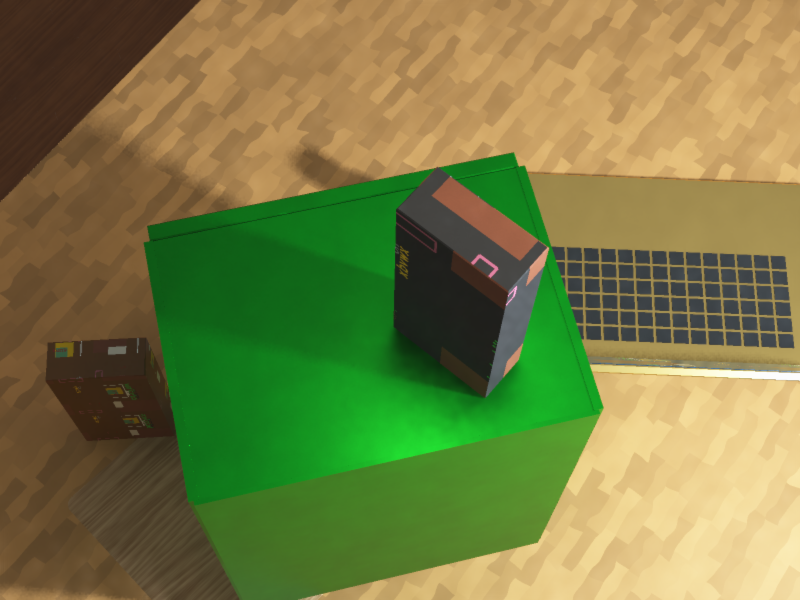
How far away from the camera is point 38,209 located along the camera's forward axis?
4.632 feet

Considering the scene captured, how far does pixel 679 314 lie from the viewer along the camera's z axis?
1.354 metres

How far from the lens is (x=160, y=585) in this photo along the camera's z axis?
1.236m

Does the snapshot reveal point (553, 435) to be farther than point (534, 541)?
No

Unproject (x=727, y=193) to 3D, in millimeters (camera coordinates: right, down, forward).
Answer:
(376, -122, 1419)

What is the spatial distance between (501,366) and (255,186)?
62.9 centimetres

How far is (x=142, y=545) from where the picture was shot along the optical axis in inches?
49.32

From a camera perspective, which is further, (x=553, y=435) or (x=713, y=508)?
(x=713, y=508)

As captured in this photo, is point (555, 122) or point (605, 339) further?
point (555, 122)

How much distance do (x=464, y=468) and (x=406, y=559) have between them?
270 millimetres

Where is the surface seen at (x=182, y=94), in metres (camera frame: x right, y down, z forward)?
(-0.260, -0.246, 1.479)

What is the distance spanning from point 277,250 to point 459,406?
0.187 meters

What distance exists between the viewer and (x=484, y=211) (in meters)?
0.759

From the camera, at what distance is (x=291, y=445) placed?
887 mm

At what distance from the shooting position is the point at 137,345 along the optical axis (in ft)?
3.779

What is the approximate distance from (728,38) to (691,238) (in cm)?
29.5

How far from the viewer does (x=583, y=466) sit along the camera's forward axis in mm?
1294
